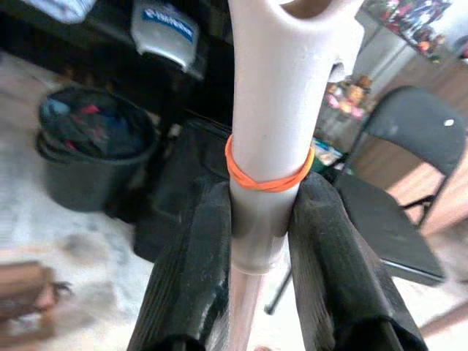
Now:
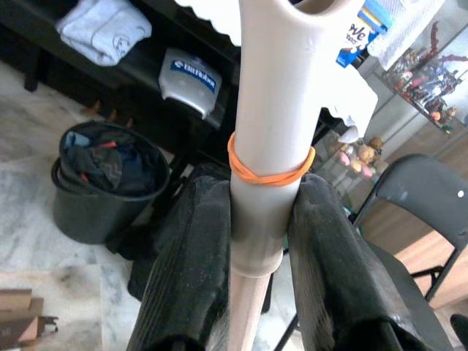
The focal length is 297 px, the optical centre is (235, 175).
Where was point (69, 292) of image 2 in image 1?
[77, 260]
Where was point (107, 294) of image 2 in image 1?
[114, 257]
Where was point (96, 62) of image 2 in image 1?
[60, 20]
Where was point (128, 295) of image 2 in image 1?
[134, 256]
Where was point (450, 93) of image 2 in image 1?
[438, 20]
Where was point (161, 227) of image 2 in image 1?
[156, 187]
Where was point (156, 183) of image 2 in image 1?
[145, 144]
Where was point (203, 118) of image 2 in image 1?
[184, 70]
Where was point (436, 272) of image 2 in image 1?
[428, 201]
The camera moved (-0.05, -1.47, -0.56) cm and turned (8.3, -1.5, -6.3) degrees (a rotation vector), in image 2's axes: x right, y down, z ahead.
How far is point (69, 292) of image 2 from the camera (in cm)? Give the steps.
Match in image 1: (77, 260)
Lens distortion: small
Without the rotation = (77, 260) rotated by (-8.3, 1.5, 6.3) degrees = (68, 289)
Shift in y = 289 - 292 = -3 px, too small to triangulate
Estimated depth ≈ 79.9 cm
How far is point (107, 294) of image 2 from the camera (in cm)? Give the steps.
Match in image 1: (114, 257)
Lens distortion: small
Without the rotation = (114, 257) rotated by (-8.3, 1.5, 6.3) degrees = (106, 290)
Shift in y = 290 - 294 = -4 px, too small to triangulate
Estimated depth ≈ 84.7 cm
